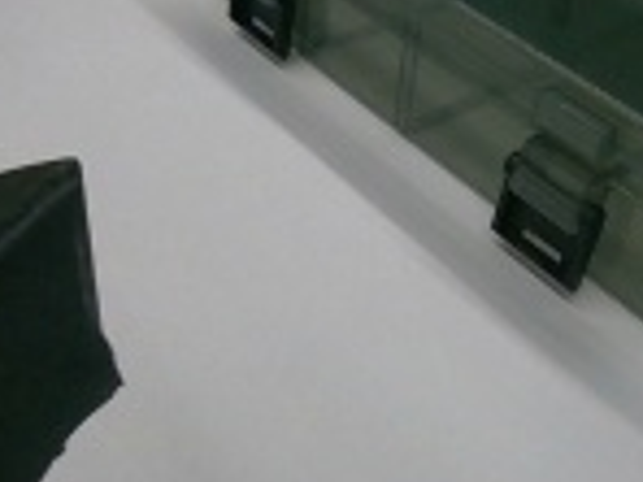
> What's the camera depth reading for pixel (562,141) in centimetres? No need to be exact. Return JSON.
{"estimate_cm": 21}
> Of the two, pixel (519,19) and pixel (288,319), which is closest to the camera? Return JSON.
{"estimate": "pixel (288,319)"}
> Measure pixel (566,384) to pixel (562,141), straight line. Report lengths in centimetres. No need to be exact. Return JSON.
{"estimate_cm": 5}
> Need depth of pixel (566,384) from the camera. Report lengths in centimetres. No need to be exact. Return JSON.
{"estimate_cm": 20}
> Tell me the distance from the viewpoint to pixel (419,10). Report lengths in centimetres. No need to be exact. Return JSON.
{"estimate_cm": 23}
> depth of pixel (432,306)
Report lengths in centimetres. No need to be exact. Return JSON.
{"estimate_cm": 22}
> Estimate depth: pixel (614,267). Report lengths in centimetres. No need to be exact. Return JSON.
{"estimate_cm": 21}
